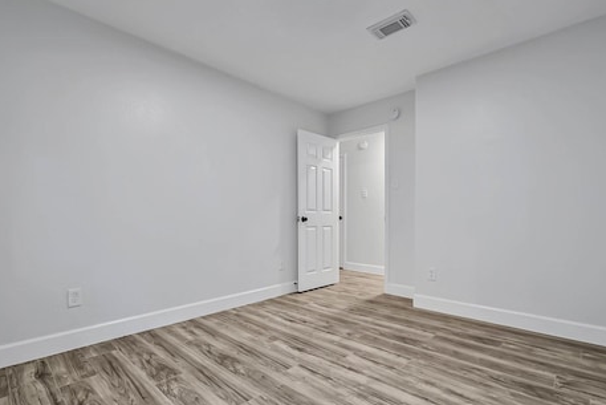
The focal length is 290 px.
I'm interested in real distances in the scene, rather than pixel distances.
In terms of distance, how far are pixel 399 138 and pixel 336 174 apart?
1022 millimetres

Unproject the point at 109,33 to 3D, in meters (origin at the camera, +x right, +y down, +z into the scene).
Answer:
(-1.58, -1.35, 2.38)

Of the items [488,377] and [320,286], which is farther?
[320,286]

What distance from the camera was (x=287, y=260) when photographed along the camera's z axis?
12.5ft

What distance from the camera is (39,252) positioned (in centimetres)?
190

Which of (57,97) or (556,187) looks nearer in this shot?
(57,97)

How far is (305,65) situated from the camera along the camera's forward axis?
3.16 meters

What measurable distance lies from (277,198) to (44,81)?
2408 millimetres

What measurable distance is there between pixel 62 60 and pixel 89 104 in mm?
322

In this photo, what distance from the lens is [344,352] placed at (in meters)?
2.10

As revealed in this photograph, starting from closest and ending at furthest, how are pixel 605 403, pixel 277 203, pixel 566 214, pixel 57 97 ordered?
pixel 605 403 < pixel 57 97 < pixel 566 214 < pixel 277 203

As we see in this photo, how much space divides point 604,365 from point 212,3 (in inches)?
144

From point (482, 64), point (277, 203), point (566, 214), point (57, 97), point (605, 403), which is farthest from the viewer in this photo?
point (277, 203)

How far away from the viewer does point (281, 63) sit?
121 inches

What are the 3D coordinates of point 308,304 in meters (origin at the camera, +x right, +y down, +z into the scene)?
(0.03, 1.18, 3.28)

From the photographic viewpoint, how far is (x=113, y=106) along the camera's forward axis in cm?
234

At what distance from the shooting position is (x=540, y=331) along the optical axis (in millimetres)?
2597

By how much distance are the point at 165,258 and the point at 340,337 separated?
1697mm

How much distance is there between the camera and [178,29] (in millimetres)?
2475

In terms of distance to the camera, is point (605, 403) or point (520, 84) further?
point (520, 84)

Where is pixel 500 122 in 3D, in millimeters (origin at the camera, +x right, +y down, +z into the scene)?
(1796, -712, 2957)

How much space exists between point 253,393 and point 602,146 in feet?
10.2

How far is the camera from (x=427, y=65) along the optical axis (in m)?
3.24
